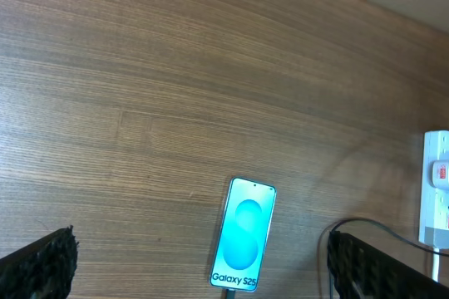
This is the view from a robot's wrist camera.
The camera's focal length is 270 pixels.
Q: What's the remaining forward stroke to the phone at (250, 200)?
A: Still 233 mm.
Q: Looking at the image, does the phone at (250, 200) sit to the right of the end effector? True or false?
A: true
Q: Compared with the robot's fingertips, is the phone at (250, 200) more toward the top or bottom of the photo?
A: The phone at (250, 200) is nearer the top of the photo than the robot's fingertips.
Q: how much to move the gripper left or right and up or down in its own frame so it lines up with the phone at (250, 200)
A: It's 59 mm to the right and 154 mm down.
